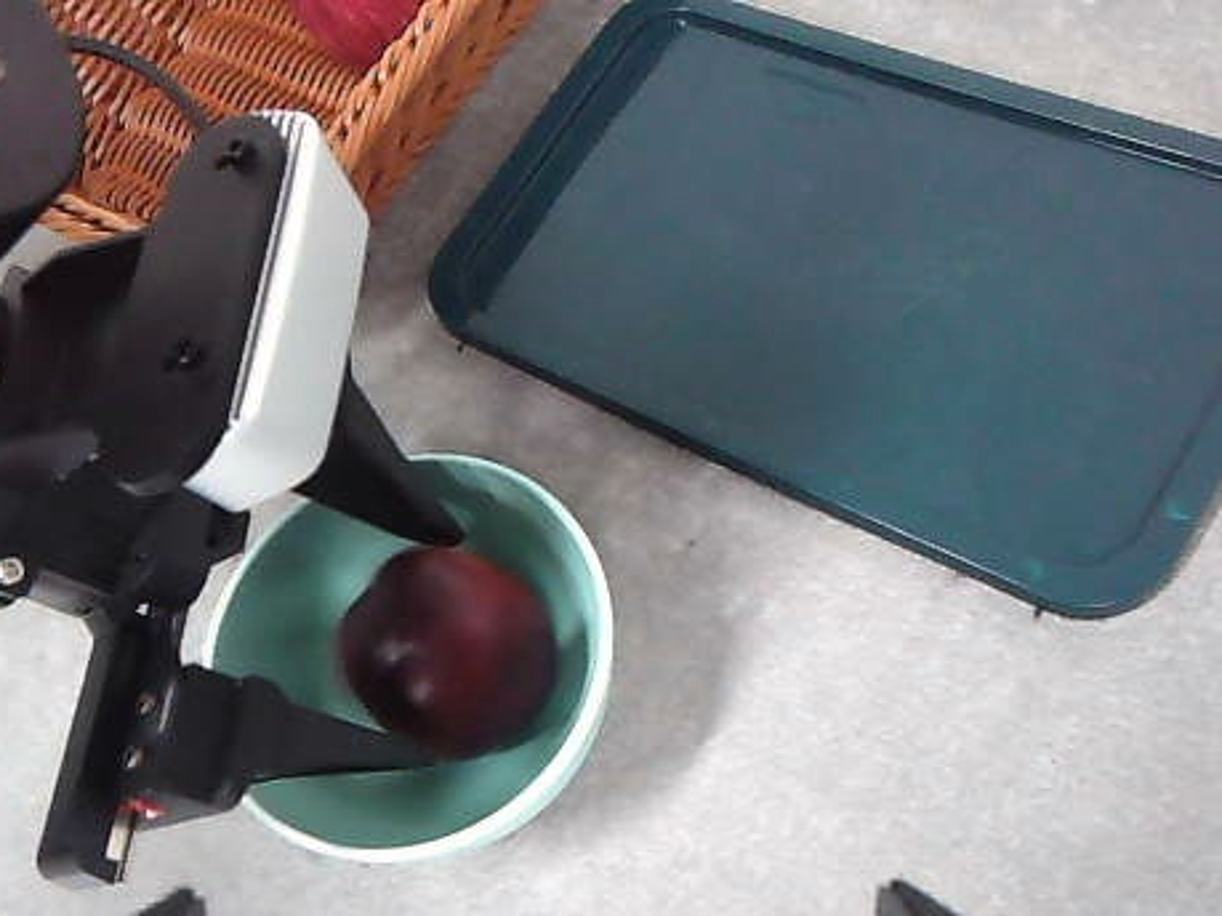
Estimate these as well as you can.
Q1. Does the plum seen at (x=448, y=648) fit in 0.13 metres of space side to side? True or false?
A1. True

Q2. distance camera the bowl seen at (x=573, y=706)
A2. About 0.344 metres

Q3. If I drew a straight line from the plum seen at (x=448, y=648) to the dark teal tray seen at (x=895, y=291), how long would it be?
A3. About 0.194 metres

